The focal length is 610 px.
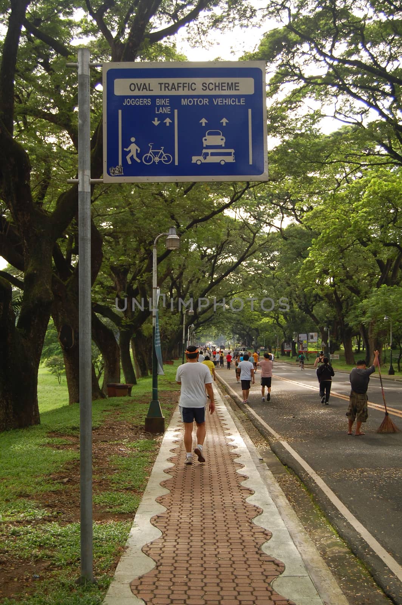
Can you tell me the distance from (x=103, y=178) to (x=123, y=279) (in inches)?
930

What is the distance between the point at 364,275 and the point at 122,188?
33877mm

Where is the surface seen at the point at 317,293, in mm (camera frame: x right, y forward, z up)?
(10730, 55875, 780)

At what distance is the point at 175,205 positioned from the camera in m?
21.2

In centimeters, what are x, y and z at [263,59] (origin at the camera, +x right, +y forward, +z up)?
(206, 1997, 797)

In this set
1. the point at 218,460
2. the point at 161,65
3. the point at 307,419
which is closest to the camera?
the point at 161,65

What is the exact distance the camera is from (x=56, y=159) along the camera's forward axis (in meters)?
16.4

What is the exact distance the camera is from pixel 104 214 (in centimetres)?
1981

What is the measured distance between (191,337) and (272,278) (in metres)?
17.6

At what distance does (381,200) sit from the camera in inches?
1361

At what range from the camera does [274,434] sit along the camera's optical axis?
13.7m

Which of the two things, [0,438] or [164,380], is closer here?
[0,438]

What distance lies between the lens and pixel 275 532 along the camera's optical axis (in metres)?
6.07

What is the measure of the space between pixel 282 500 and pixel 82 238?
4.63 meters

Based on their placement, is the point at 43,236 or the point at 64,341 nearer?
the point at 43,236

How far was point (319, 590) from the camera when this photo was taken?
15.6ft

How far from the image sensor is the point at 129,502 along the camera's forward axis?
282 inches

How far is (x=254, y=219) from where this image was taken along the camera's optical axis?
41.4m

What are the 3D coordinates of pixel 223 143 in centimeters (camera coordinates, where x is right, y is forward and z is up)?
(21, 561, 147)

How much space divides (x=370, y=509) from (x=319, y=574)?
7.80 feet

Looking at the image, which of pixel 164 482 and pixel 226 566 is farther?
pixel 164 482

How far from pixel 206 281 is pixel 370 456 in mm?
36973

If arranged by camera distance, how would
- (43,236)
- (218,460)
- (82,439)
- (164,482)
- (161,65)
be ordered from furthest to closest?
(43,236), (218,460), (164,482), (161,65), (82,439)
